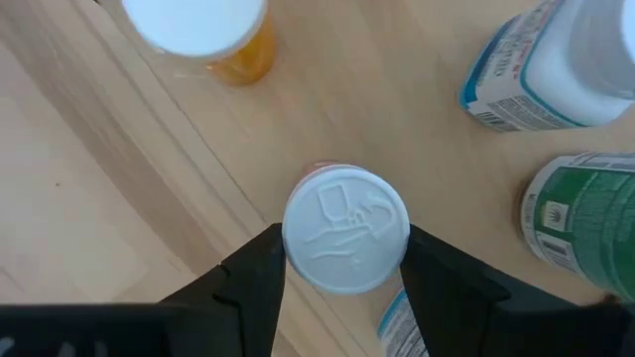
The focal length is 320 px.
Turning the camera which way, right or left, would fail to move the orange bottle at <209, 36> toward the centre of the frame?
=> right
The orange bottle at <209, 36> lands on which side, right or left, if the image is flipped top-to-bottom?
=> left
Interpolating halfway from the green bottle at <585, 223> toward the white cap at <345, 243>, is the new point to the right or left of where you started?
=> left
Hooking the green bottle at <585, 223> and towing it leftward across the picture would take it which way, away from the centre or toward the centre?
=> toward the centre
